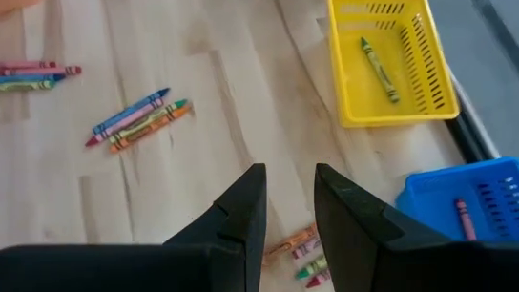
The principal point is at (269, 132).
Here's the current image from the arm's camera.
<question>In inches, what are the coordinates of the green crayon in a camera-aligned frame (x right, y down, z forward) whose origin is the gripper's fingertip point?</question>
<answer>[4.7, -3.4, 10.0]</answer>
